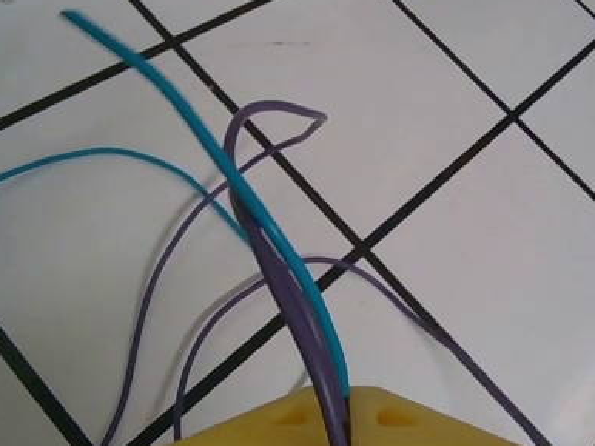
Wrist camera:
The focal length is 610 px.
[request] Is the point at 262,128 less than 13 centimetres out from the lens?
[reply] no
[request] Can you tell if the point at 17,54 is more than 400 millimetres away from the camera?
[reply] no
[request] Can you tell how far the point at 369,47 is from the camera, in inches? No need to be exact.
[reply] 10 inches
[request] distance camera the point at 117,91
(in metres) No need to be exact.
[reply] 0.20 metres
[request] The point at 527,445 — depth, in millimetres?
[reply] 189 millimetres
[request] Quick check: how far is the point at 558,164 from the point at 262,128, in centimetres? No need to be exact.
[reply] 13 centimetres
